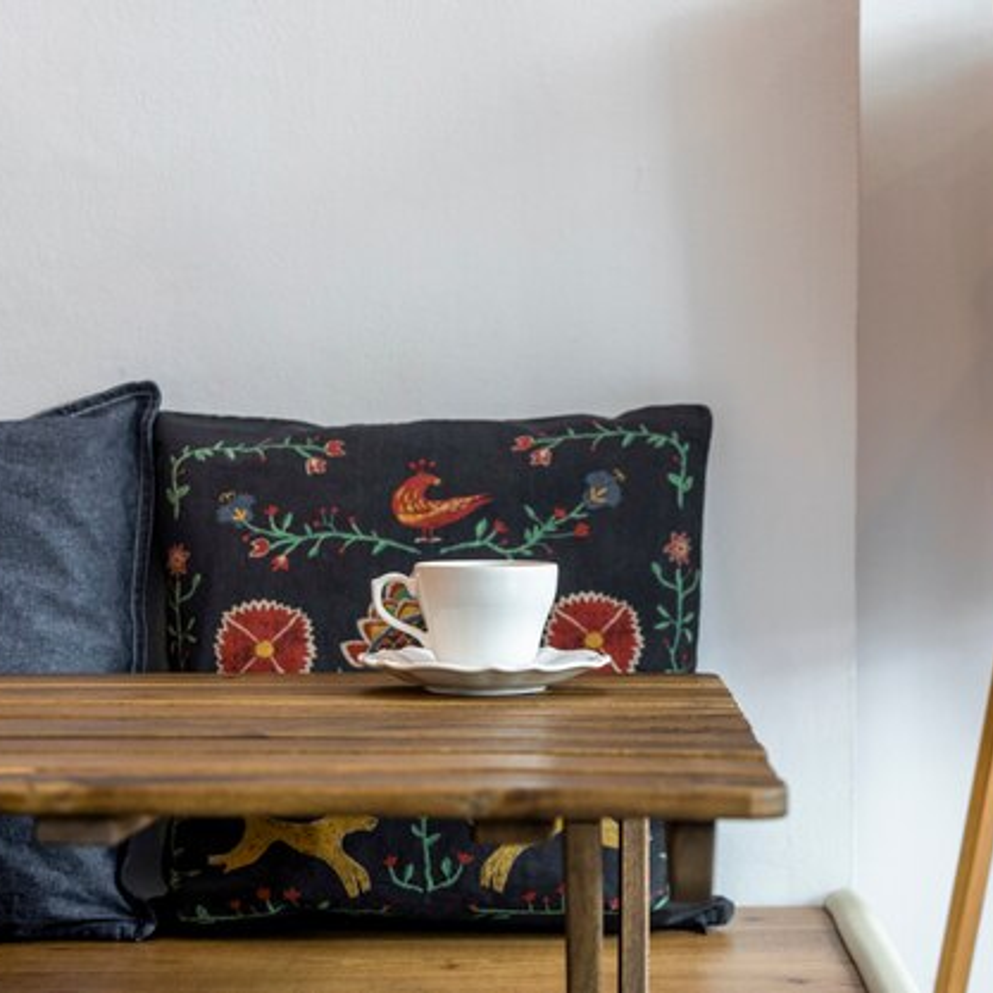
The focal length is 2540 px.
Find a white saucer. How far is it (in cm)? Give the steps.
Position in the image: (482, 677)
Opposite edges: (356, 663), (608, 663)
Span in pixels = 608 − 356 = 252 px
Actual span ≈ 16.4 cm
Distance from the camera = focal length × actual span ÷ span in pixels = 2540 × 16.4 ÷ 252 = 165.3 cm
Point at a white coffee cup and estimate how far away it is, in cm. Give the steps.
Position in the image: (477, 610)
Opposite edges: (375, 606), (548, 613)
Span in pixels = √((548 − 375)² + (613 − 606)²) = 173 px
Actual span ≈ 11.4 cm
Distance from the camera = focal length × actual span ÷ span in pixels = 2540 × 11.4 ÷ 173 = 167.4 cm
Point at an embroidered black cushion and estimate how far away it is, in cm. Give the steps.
Position in the image: (310, 613)
Opposite edges: (163, 908), (648, 408)
Span in pixels = √((648 − 163)² + (908 − 408)²) = 697 px
Actual span ≈ 56.6 cm
Distance from the camera = focal length × actual span ÷ span in pixels = 2540 × 56.6 ÷ 697 = 206.3 cm
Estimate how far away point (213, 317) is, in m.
2.195
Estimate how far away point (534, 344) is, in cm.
220.8
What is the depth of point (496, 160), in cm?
221.0
